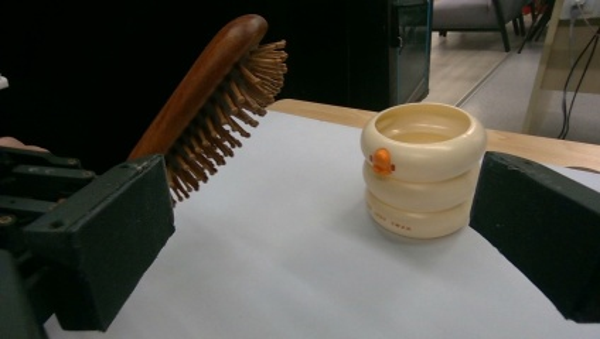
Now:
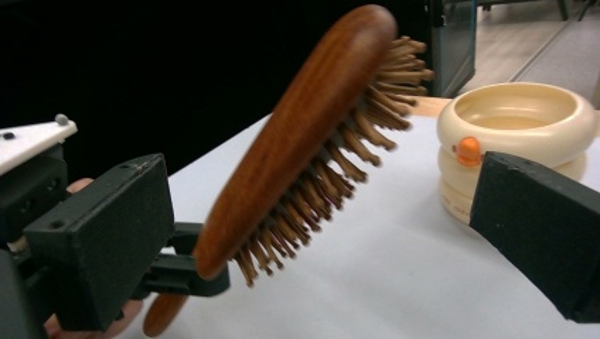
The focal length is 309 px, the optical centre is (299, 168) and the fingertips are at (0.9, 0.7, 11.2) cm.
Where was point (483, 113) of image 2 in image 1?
[402, 128]
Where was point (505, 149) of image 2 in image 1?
[414, 160]
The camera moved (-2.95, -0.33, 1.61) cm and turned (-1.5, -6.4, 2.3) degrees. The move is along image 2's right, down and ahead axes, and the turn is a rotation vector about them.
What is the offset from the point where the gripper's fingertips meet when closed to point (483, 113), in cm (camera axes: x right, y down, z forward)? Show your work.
Match in image 1: (402, 128)
Lens distortion: small
Without the rotation = (402, 128) rotated by (1.5, 6.4, -2.3) degrees = (441, 113)
Shift in x = 441 − 483 = -42 px
Pixels from centre = 441 − 299 = 142 px
Depth = (focal length × move right − pixels from centre × move ahead) ÷ shift = (309 × (-2.95) − 142 × 1.61) ÷ (-42) = (-911.55 − 228.62) ÷ (-42) = -1140.17 ÷ (-42) = 27.1 cm
Right of the camera ≈ 16.3 cm
Down from the camera ≈ -4.9 cm
From the fingertips = (right, down, depth) − fingertips = (16.3, -4.9, 27.1) − (0.9, 0.7, 11.2) = (15.4, -5.6, 15.9) cm
Would closing now pinch that exact spot? no
